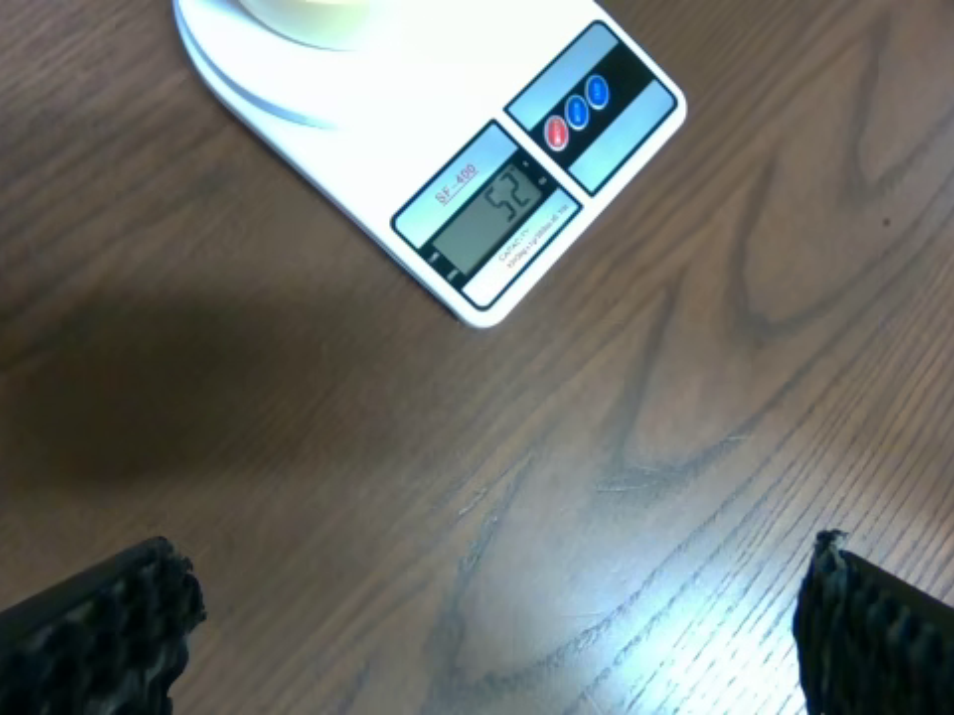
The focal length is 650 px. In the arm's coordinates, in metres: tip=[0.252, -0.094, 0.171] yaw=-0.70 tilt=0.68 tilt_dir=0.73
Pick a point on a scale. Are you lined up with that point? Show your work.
Scale: at (472, 130)
Going straight down, the gripper lands at: (451, 529)
Gap right in the image ≈ 0.003 m
Gap up in the image ≈ 0.169 m
Image right, in the arm's axes = (cos(yaw), sin(yaw)) = (cos(-0.70), sin(-0.70)) = (0.765, -0.644)
Image up, in the arm's axes = (-sin(yaw), cos(yaw)) = (0.644, 0.765)
Move = gap right × image right + gap up × image up = 0.003 × (0.765, -0.644) + 0.169 × (0.644, 0.765) = (0.111, 0.127) m
New position = tip + move = (0.252, -0.094) + (0.111, 0.127) = (0.363, 0.033) m
Distance to move = √(0.111² + 0.127²) = 0.169 m
Lined up (within 0.02 m)? 0.169 ≥ 0.02, so no
